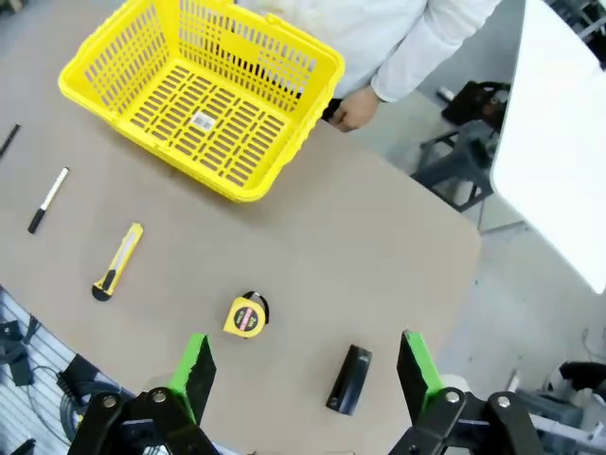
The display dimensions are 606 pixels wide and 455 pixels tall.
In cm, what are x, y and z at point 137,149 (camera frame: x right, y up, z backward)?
(-29.4, 15.3, -55.1)

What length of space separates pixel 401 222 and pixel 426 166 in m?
1.079

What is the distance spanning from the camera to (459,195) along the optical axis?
1752mm

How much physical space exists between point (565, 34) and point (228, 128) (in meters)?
1.477

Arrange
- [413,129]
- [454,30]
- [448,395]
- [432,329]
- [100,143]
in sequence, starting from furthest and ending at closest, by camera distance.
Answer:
[413,129], [432,329], [100,143], [454,30], [448,395]

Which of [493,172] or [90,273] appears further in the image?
[493,172]

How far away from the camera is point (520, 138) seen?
762mm

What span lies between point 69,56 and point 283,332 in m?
0.720

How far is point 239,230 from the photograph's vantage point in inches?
22.28

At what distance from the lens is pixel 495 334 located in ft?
5.512

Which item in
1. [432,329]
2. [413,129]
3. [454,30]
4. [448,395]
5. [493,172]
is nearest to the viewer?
[448,395]

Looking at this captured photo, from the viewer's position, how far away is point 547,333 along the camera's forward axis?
1764 mm

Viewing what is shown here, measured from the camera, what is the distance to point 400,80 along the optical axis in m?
0.612

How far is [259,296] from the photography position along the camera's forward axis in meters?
0.551

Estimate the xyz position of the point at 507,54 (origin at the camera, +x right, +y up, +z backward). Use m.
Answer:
(1.460, 1.297, -1.922)

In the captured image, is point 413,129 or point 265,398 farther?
point 413,129

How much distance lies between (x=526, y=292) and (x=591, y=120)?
1.206 metres

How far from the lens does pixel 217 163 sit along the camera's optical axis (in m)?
0.570

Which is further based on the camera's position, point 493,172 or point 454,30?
point 493,172

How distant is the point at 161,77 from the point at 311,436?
713 mm

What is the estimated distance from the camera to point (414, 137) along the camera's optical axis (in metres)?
1.771

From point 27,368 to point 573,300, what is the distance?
283.5 cm

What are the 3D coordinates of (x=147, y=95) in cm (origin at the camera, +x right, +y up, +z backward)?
(-29.2, 26.2, -56.2)
